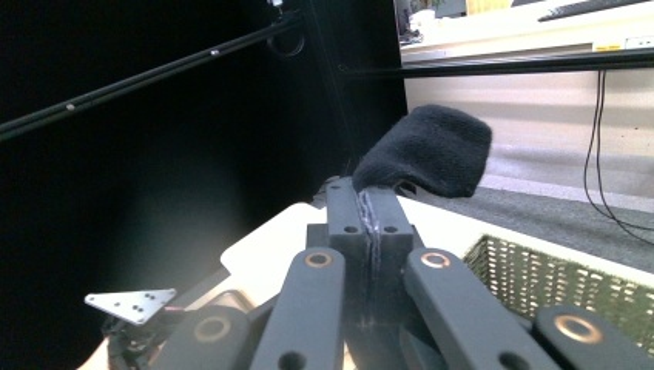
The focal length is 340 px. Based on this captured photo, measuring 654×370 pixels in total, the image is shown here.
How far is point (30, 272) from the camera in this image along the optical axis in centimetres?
109.0

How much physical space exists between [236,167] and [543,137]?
1348 millimetres

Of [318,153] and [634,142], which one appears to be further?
[318,153]

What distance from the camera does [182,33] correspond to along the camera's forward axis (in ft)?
4.167

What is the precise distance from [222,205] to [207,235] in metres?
0.143

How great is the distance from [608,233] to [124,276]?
1.847 m

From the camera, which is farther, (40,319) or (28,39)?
(40,319)

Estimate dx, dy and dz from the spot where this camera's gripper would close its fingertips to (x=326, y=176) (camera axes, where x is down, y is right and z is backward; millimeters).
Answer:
(-46, -10, -1748)

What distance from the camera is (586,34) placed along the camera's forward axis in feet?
3.607

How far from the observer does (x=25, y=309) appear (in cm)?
110.6

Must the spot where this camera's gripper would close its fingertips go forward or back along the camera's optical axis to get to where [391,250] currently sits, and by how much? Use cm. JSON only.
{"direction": "back", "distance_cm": 3.2}

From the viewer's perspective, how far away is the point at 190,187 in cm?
137.5

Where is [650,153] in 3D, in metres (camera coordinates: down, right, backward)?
(-0.110, 1.180, -1.214)

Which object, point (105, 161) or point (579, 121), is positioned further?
point (579, 121)

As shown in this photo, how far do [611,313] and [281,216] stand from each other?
518 mm

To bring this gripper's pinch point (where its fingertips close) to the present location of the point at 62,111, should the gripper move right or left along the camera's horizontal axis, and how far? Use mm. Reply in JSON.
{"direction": "left", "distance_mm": 848}

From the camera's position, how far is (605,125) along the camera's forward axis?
4.115ft

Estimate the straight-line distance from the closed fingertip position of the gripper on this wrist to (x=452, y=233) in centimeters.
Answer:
54.1

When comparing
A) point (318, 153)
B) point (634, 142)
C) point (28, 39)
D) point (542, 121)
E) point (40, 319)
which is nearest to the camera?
point (28, 39)

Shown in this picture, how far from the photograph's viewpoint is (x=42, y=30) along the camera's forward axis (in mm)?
1014

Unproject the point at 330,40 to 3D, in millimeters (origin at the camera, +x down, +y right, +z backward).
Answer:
(-646, 20, -1509)

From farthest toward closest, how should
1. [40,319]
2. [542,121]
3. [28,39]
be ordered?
[542,121] > [40,319] > [28,39]

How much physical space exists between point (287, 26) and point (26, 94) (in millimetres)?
983

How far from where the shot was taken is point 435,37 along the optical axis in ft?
5.226

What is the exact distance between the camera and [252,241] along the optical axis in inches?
25.61

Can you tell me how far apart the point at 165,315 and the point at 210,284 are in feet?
1.005

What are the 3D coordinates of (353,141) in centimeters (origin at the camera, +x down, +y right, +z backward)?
(-21.8, 14.1, -172.0)
